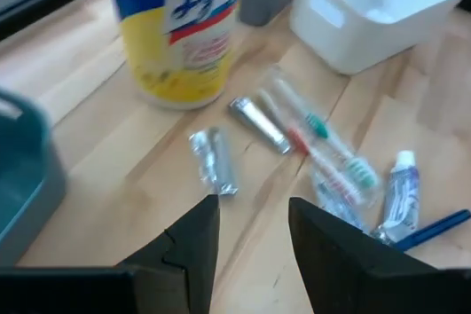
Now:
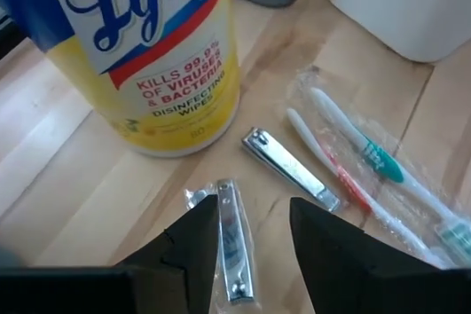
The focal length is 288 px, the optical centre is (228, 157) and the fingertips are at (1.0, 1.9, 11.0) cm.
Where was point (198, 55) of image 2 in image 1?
[220, 35]
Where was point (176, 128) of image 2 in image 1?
[191, 83]
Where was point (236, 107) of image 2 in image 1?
[225, 84]
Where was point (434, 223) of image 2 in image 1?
[344, 161]
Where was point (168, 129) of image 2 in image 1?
[186, 82]
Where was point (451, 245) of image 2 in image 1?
[352, 172]
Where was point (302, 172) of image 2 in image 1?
[268, 127]
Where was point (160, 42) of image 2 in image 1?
[206, 20]
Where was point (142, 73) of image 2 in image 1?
[189, 37]
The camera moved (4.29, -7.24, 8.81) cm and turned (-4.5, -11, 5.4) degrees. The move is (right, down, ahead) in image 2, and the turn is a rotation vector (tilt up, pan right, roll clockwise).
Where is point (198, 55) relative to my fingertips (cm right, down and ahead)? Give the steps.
Match in image 1: (220, 35)
Lens distortion: small
Corrected for the turn = (220, 35) rotated by (4.5, 11, -5.4) degrees = (263, 5)
Shift in x = 263 - 198 = 65 px
Pixels from centre = 263 - 228 = 35 px
Depth = (focal length * move right - pixels from centre * move ahead) / shift = (288 * 4.29 - 35 * 8.81) / 65 = (1235.52 - 308.35) / 65 = 927.17 / 65 = 14.3 cm
Right of the camera = (x - centre x) * depth / focal length = (198 - 228) * 14.3 / 288 = -1.5 cm
Down from the camera = (y - centre y) * depth / focal length = (55 - 157) * 14.3 / 288 = -5.1 cm
From the fingertips = (right, down, depth) - fingertips = (-1.5, -5.1, 14.3) - (1.0, 1.9, 11.0) = (-2.5, -7.0, 3.3) cm
Would closing now pinch that exact spot? no
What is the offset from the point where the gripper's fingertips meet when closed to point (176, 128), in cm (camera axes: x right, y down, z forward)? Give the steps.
Match in image 1: (191, 83)
Lens distortion: small
Corrected for the turn = (191, 83) rotated by (4.5, 11, -5.4) degrees = (238, 60)
Shift in y = 60 - 128 = -68 px
Pixels from centre = 60 - 157 = -97 px
Depth = (focal length * move down - pixels from centre * move ahead) / shift = (288 * (-7.24) - (-97) * 8.81) / (-68) = (-2085.12 - (-854.57)) / (-68) = -1230.55 / (-68) = 18.1 cm
Right of the camera = (x - centre x) * depth / focal length = (176 - 228) * 18.1 / 288 = -3.3 cm
Down from the camera = (y - centre y) * depth / focal length = (128 - 157) * 18.1 / 288 = -1.8 cm
From the fingertips = (right, down, depth) - fingertips = (-3.3, -1.8, 18.1) - (1.0, 1.9, 11.0) = (-4.3, -3.7, 7.1) cm
Would closing now pinch that exact spot? no
